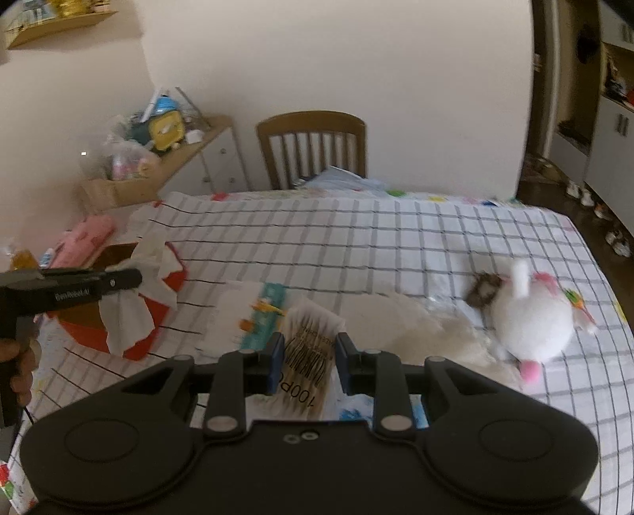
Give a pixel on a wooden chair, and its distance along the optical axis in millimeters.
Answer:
(313, 147), 1135 millimeters

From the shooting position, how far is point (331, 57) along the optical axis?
35.59 inches

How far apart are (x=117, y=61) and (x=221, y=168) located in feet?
2.266

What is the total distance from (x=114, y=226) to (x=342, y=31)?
1.005 meters

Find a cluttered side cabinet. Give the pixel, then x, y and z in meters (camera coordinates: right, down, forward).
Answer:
(176, 153), at (-0.476, -0.413, 0.913)

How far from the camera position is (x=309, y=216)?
532 mm

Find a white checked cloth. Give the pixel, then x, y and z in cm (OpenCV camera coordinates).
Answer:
[357, 242], at (7.3, -4.4, 46.3)

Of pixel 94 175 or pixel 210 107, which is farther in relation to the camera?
pixel 210 107

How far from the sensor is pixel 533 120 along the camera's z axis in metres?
1.987

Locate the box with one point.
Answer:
[176, 277]

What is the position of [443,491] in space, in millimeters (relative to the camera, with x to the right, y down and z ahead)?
(23, 38, 36)

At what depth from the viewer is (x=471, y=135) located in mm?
1011

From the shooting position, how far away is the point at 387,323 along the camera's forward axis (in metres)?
0.341

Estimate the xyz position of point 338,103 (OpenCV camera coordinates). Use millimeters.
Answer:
(108, -659, 1036)

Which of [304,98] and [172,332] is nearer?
[172,332]

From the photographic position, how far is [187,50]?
908 mm

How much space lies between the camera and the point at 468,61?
79.6cm

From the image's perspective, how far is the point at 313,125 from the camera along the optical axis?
1.025m

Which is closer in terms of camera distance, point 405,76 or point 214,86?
point 405,76

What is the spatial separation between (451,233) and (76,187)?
108.3cm

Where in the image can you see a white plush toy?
(531, 317)

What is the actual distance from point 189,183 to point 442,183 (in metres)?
1.040

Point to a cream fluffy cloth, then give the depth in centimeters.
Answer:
[432,321], 32.3 centimeters
